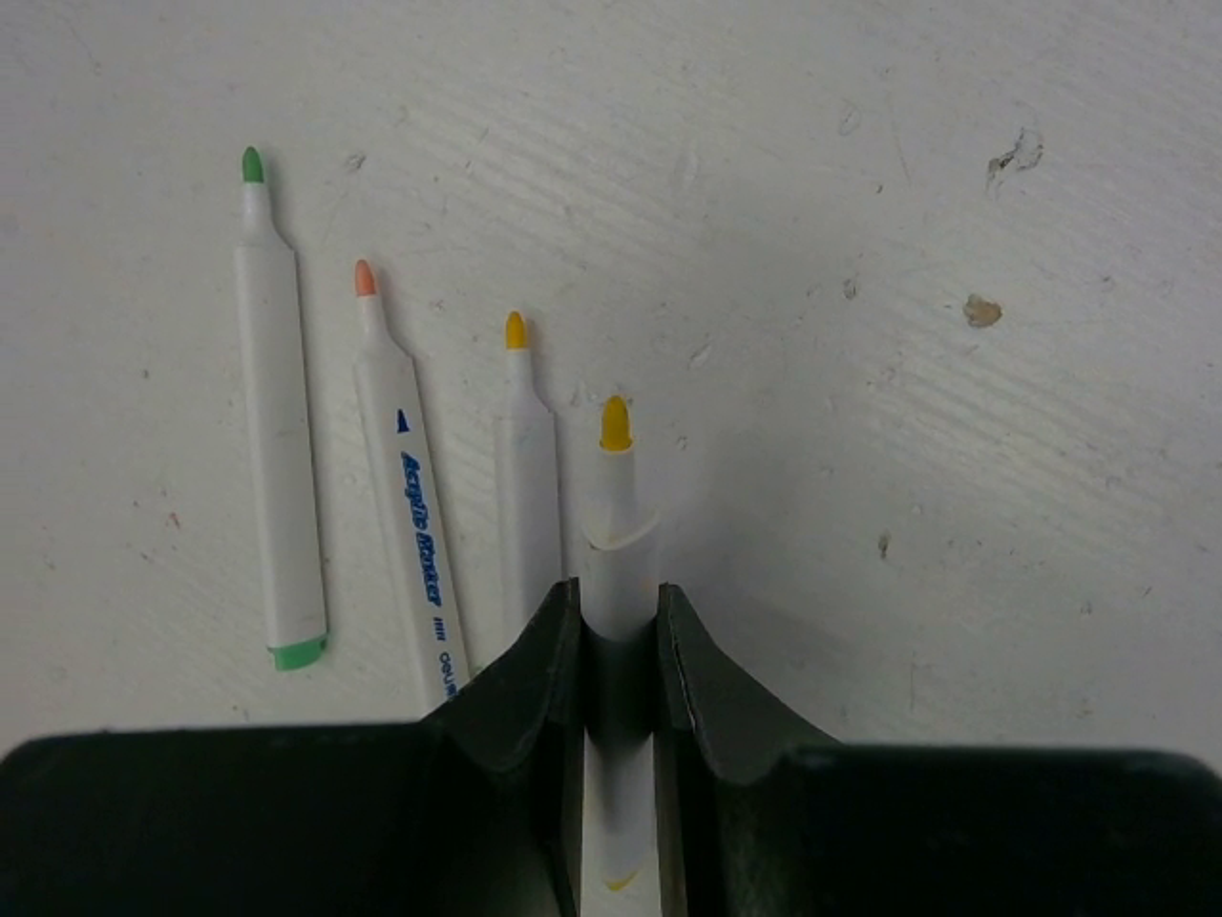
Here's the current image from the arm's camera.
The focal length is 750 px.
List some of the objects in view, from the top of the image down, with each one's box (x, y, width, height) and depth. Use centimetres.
- green marker: [235, 147, 93, 524]; 15.7 cm
- orange marker: [355, 260, 115, 451]; 15.7 cm

